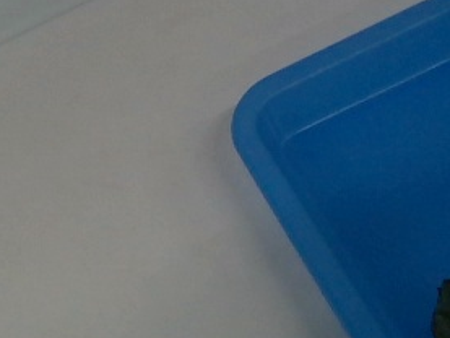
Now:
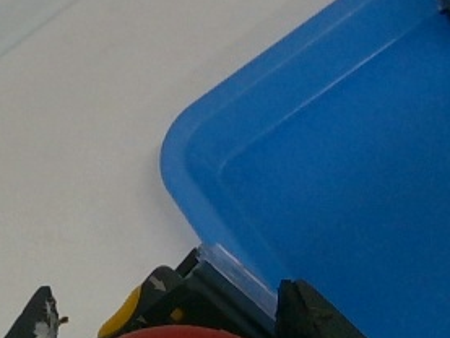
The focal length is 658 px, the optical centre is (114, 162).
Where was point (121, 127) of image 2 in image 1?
[186, 92]
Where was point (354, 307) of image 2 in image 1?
[403, 286]
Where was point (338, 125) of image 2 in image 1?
[404, 119]
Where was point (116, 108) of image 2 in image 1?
[183, 73]
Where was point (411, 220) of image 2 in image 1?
out of view
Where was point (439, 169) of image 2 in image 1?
out of view
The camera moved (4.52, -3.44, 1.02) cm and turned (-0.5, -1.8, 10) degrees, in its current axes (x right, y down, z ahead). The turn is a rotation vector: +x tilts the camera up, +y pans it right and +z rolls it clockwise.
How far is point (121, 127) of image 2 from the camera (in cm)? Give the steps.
Match in image 1: (186, 92)
Lens distortion: small
Without the rotation = (186, 92) rotated by (0.5, 1.8, -10) degrees = (193, 73)
Disparity in x = 193 - 121 = 72 px
Pixels from centre = 193 - 114 = 79 px
Depth = (focal length * move right - pixels from centre * move ahead) / disparity = (658 * 4.52 - 79 * 1.02) / 72 = (2974.16 - 80.58) / 72 = 2893.58 / 72 = 40.2 cm
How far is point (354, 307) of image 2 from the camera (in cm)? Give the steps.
Match in image 1: (403, 286)
Lens distortion: small
Without the rotation = (403, 286) rotated by (0.5, 1.8, -10) degrees = (445, 227)
Disparity in x = 445 - 354 = 91 px
Pixels from centre = 445 - 114 = 331 px
Depth = (focal length * move right - pixels from centre * move ahead) / disparity = (658 * 4.52 - 331 * 1.02) / 91 = (2974.16 - 337.62) / 91 = 2636.54 / 91 = 29.0 cm
